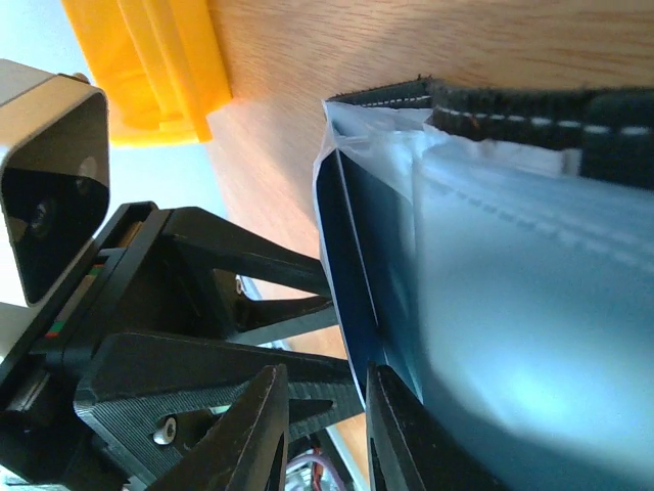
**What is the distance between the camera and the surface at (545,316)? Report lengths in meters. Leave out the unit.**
0.059

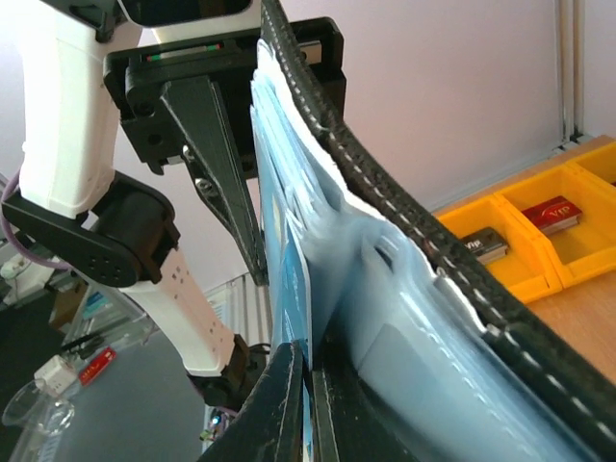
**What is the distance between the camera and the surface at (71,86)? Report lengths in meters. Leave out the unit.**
0.250

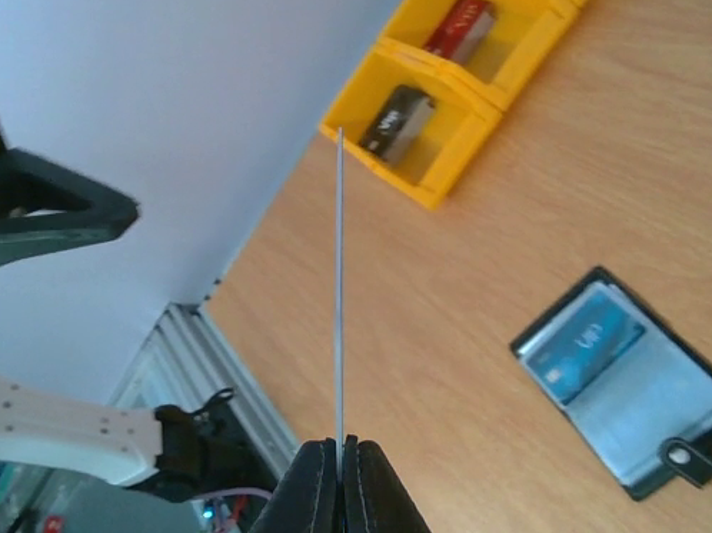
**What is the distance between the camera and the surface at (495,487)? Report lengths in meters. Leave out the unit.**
0.475

